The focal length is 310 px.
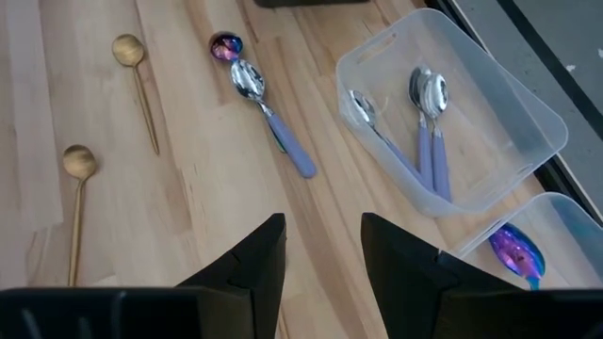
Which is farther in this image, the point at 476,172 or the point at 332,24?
the point at 332,24

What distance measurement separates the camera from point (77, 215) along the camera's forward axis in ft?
1.13

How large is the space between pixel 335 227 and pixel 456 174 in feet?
0.51

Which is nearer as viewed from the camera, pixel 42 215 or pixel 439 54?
pixel 42 215

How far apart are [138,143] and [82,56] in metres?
0.17

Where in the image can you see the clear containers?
(490,133)

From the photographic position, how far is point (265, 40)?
0.42 metres

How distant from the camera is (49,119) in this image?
0.39m

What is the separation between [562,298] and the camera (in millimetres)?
36

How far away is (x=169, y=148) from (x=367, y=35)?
30.2 cm

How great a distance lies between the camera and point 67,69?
1.342 feet

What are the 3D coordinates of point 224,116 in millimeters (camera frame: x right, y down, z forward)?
(-93, -68, 380)

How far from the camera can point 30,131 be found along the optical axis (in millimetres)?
381

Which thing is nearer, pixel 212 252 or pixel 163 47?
pixel 212 252

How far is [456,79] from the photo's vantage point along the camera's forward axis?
1.276 feet

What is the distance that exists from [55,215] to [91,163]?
71 mm

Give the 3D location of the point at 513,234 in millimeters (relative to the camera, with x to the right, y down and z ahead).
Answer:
(223, 67, 314)

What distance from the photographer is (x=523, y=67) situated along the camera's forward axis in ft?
4.48
